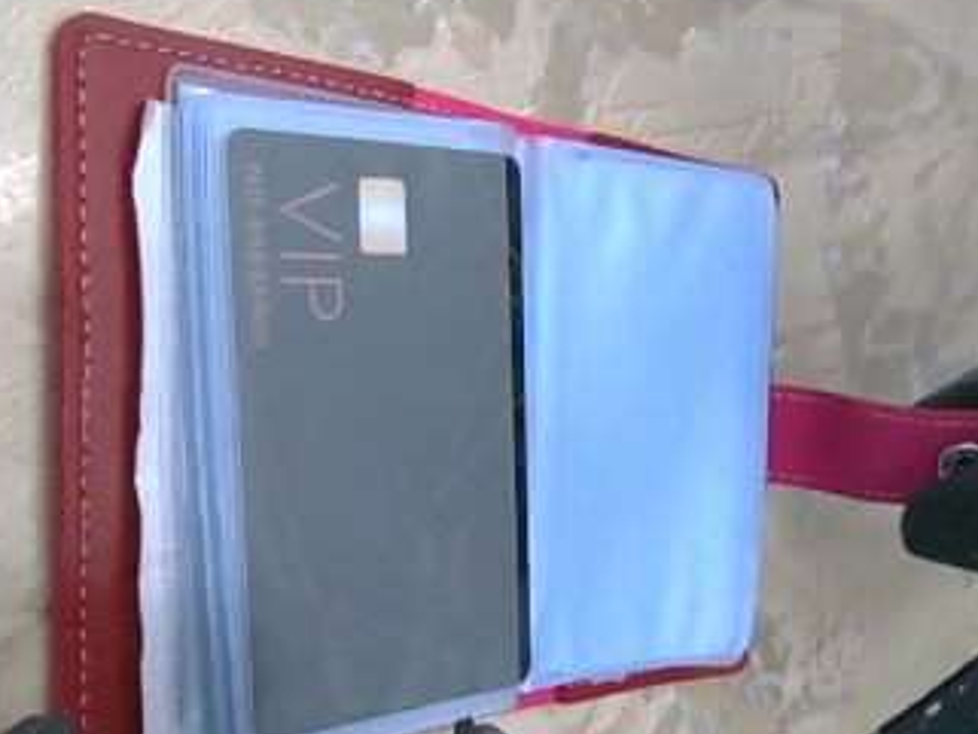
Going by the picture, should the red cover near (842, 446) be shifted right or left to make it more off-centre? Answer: right
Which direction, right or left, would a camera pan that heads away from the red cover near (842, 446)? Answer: left
